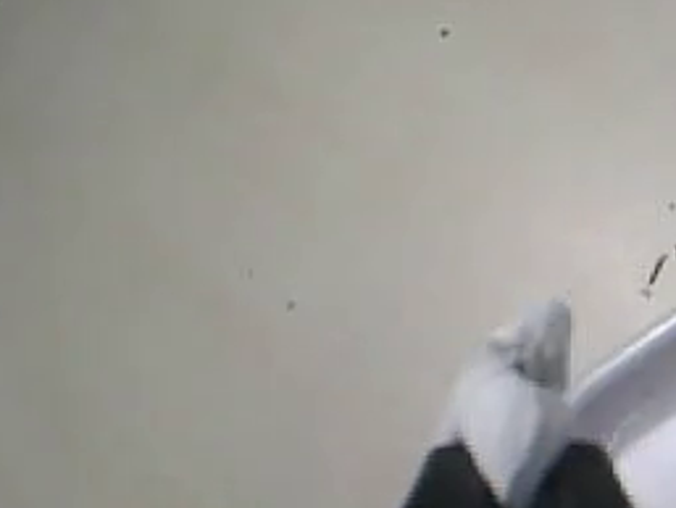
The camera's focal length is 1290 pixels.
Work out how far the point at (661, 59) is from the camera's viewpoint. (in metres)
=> around 0.350 m
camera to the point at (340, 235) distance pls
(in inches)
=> around 17.2 in
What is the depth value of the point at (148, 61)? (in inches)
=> around 23.4 in
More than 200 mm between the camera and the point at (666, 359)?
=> yep
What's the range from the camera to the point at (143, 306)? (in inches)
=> around 20.5 in
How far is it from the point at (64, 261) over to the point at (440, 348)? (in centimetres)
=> around 25.3 cm
